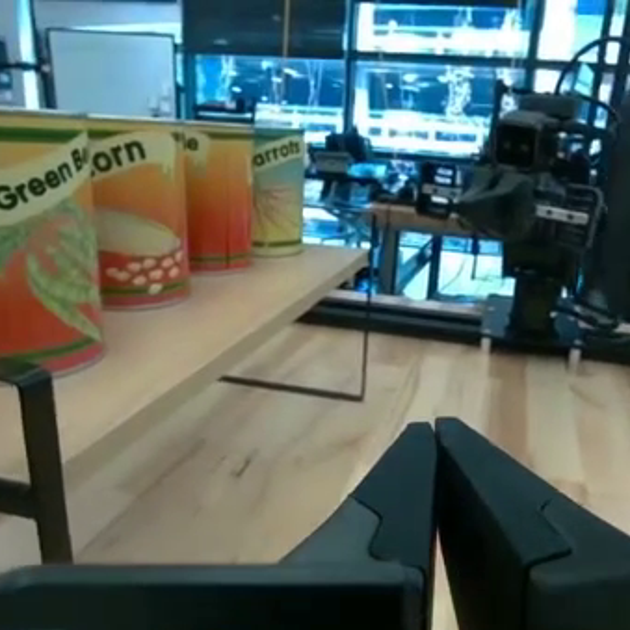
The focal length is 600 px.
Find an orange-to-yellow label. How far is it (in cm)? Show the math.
Position in the image: (140, 205)
Edge pixels: (135, 120), (146, 306)
Apparent size = √((146 - 135)² + (306 - 120)²) = 186 px
Physical size ≈ 9.6 cm
Distance = focal length · physical size / apparent size = 600 · 9.6 / 186 = 31.0 cm
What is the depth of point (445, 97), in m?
3.922
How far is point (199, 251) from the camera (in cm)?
40.4
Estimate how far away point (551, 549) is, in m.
0.061
